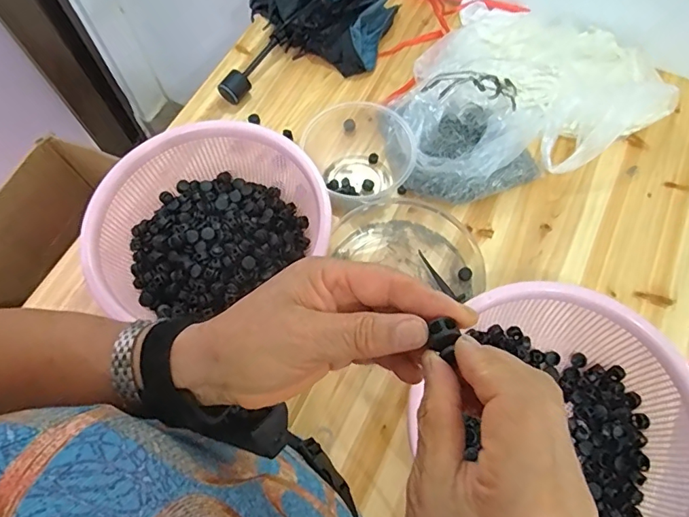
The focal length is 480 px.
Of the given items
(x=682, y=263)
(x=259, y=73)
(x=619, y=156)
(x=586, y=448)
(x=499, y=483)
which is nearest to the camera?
(x=499, y=483)

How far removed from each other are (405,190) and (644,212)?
0.33 metres

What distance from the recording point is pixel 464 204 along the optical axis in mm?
666

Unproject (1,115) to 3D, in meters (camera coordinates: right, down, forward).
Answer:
(-0.895, -0.371, 1.264)

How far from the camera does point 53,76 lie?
5.493 ft

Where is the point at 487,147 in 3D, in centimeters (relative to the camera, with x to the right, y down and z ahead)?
(18.1, -14.0, 61.1)

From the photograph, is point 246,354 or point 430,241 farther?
point 430,241

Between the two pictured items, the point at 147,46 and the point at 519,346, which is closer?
the point at 519,346

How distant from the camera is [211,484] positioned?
0.25 metres

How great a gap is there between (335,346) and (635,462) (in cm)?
44.0

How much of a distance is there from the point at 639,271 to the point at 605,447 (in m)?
0.23

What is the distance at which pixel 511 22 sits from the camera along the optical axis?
0.73m

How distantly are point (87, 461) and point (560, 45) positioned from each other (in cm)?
76.4

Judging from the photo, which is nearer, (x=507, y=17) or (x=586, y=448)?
(x=586, y=448)

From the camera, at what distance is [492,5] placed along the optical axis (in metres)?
0.79

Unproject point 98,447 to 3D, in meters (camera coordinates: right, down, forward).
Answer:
(-0.109, 0.083, 0.214)

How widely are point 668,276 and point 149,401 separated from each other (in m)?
0.63

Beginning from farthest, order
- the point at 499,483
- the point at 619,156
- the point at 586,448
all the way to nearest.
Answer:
the point at 619,156
the point at 586,448
the point at 499,483

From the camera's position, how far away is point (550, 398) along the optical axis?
195 mm

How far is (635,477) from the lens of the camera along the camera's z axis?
1.638 feet

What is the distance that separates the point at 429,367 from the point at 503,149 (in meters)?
0.47

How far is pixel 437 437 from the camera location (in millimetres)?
204

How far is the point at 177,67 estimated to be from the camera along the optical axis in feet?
5.10
